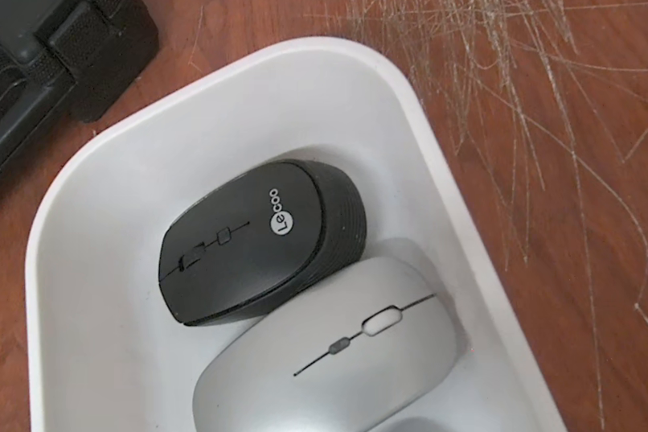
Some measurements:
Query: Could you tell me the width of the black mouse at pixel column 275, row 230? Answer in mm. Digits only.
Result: 57
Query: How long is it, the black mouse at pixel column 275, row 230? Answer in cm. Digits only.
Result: 9.7
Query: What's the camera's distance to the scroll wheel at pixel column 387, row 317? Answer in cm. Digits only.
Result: 20.7
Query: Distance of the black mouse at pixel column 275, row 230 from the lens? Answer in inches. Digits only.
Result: 8.9
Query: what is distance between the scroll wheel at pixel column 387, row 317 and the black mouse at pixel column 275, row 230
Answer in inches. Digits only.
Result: 2.3
